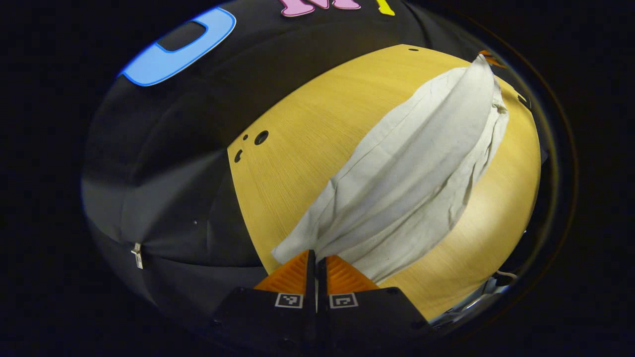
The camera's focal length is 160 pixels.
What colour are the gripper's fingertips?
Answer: Orange
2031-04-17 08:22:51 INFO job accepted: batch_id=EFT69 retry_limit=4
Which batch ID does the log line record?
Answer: The log line records the batch ID EFT69.
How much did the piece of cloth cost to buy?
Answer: The photo can't tell us what the cloth cost.
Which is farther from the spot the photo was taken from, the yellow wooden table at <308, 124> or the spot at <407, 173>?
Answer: yellow wooden table
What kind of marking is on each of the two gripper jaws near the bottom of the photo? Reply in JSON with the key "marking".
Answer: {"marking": "black-and-white square marker"}
